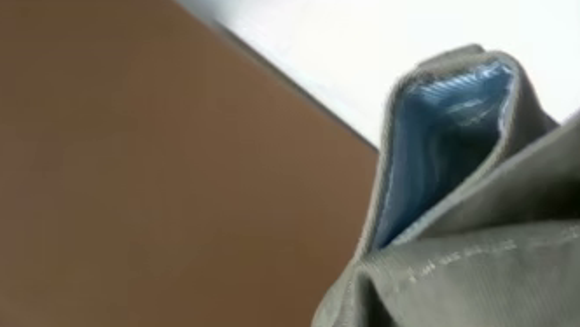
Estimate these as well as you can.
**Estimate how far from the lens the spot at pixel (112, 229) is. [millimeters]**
The distance from the camera to the spot at pixel (112, 229) is 335 mm.

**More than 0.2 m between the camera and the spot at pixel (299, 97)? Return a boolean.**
True

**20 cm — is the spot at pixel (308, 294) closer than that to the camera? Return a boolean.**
False

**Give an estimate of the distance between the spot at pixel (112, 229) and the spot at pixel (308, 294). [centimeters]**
Measured in 3D, the distance from the spot at pixel (112, 229) to the spot at pixel (308, 294) is 12.8 cm.

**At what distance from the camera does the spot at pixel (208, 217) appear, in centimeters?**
The depth of the spot at pixel (208, 217) is 36.0 cm.

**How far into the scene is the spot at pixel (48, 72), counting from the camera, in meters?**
Relative to the camera, the spot at pixel (48, 72) sits at a depth of 0.343 m.

